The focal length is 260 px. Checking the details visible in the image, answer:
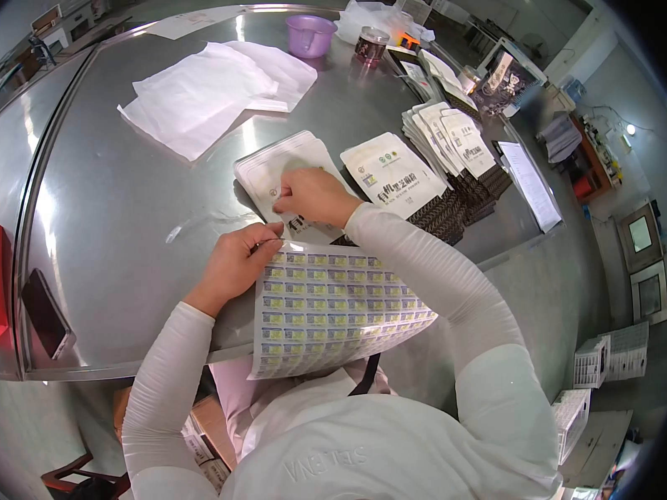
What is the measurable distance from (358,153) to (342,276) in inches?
8.74

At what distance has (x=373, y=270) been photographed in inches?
14.22

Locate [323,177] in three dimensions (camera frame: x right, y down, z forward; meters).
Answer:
(-0.012, -0.095, 0.330)

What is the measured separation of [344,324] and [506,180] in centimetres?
53.1

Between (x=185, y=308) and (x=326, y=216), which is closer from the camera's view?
(x=185, y=308)

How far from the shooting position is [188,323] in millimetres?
232

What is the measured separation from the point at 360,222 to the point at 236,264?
0.14m

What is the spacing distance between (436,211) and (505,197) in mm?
1131

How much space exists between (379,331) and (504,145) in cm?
70.2

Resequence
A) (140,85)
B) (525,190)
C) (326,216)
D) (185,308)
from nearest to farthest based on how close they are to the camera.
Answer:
(185,308)
(326,216)
(140,85)
(525,190)

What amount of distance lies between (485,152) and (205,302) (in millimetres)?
683

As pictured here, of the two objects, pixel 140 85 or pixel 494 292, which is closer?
pixel 494 292

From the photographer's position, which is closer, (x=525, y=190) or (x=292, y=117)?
(x=292, y=117)

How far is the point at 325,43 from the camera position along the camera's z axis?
533 mm

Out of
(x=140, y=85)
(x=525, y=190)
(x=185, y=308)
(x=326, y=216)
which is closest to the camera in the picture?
(x=185, y=308)

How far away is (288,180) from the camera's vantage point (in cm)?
32.9

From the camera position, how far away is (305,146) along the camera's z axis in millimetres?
381

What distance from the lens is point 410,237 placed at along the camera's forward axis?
0.899ft

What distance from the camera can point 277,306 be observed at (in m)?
0.31

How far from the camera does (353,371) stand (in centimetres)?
45.1

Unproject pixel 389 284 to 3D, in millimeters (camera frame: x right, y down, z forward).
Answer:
(81, 49, 366)

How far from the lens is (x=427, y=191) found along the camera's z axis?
46.0cm

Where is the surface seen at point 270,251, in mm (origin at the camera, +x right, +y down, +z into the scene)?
(-78, 2, 316)
